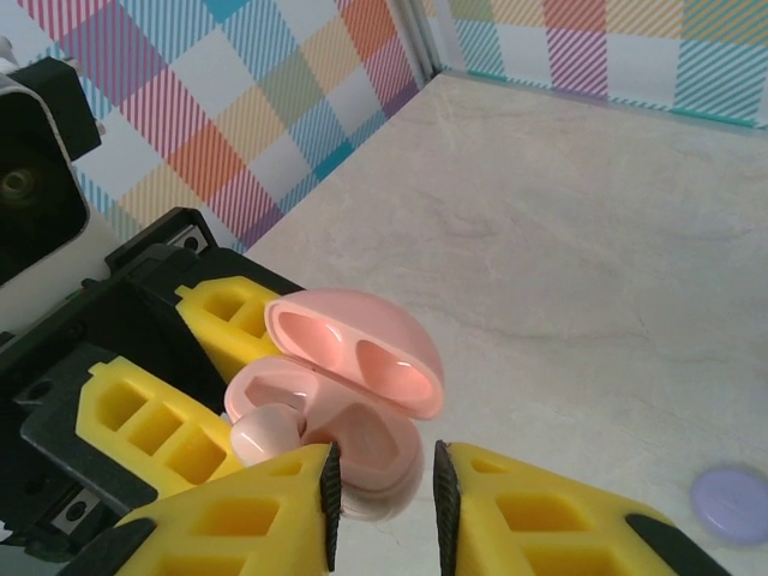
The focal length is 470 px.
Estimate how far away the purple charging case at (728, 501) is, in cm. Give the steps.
Actual size ≈ 5.0 cm
Endpoints: (728, 465), (728, 540)
Size in the image = 540 - 465 = 75 px
Depth = focal length · actual size / size in the image = 470 · 5.0 / 75 = 31.3 cm
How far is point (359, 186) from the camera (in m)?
0.717
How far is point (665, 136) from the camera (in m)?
0.547
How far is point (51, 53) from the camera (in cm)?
53.0
